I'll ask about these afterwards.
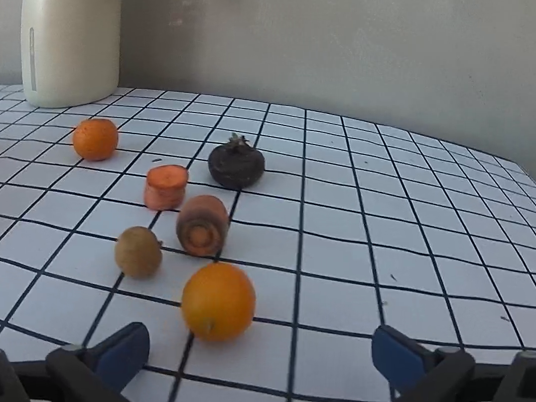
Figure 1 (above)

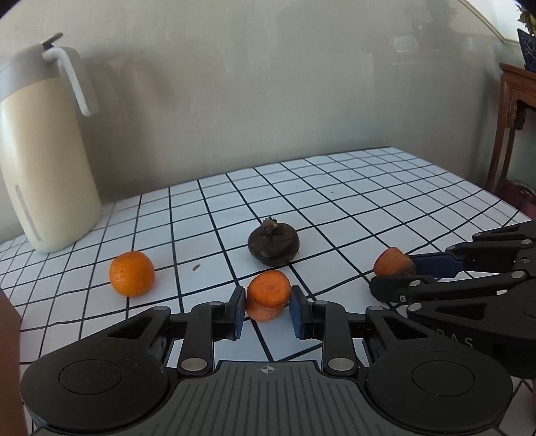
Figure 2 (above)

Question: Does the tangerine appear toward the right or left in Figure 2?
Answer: left

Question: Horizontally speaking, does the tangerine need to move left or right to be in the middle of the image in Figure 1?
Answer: right

